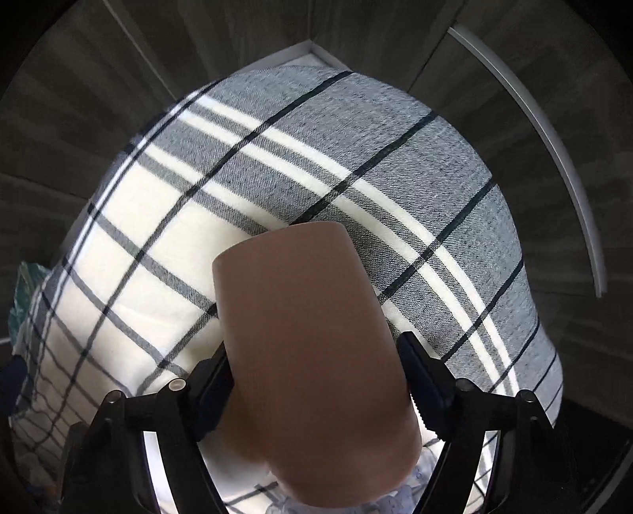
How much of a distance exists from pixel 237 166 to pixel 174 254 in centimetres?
6.3

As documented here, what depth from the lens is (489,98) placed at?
0.890ft

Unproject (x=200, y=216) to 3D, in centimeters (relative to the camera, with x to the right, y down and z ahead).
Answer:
(-6.9, -3.2, 12.6)

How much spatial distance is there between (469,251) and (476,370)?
0.283 ft

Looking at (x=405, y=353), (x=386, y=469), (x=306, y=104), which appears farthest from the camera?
(x=306, y=104)

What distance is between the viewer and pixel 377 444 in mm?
69

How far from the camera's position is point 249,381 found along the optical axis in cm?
7.9

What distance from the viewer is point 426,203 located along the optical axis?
0.443 ft

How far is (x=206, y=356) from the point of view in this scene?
0.418ft

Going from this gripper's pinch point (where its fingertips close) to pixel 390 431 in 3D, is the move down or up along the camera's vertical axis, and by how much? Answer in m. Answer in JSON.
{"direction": "down", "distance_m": 0.021}

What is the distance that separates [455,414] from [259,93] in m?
0.197

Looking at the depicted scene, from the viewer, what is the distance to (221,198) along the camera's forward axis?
0.127 metres

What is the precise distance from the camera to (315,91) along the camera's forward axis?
0.129 metres

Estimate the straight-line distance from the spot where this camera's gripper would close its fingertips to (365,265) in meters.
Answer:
0.047

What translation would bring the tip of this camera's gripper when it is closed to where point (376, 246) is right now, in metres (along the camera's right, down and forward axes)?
(0.030, -0.051, 0.004)

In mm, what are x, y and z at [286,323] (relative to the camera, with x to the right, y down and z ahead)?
(-11, 17, 78)

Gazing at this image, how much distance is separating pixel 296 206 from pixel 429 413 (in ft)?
0.387

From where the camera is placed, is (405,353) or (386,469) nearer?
(386,469)

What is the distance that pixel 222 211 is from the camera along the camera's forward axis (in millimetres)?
127

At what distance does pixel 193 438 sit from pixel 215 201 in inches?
4.67

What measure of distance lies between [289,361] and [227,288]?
0.036 metres

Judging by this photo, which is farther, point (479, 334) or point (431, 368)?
point (479, 334)

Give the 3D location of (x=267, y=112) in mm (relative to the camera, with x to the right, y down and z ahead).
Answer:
(-33, -100, 127)

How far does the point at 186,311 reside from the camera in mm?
126

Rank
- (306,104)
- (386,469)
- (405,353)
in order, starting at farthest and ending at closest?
(306,104) → (405,353) → (386,469)

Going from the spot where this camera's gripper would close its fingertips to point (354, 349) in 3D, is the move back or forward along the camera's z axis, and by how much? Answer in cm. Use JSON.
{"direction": "back", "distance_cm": 5.1}

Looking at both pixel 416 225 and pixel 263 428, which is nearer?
pixel 263 428
